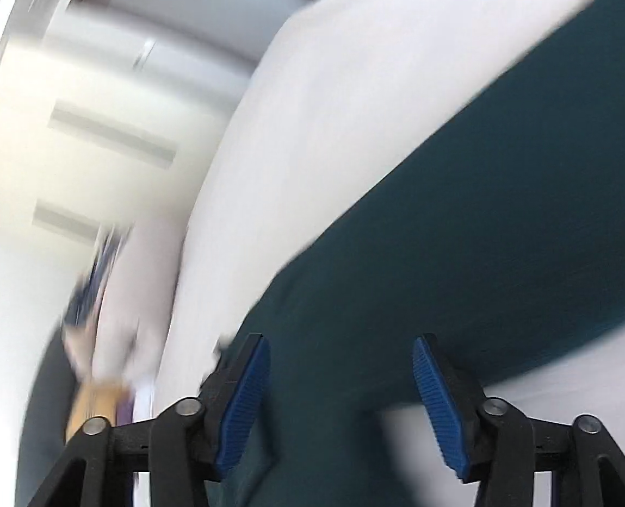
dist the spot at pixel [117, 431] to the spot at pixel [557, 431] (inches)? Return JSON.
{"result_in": 4.5}
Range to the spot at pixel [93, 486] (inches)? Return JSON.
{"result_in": 1.9}
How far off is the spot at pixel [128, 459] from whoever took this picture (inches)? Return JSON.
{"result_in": 2.5}
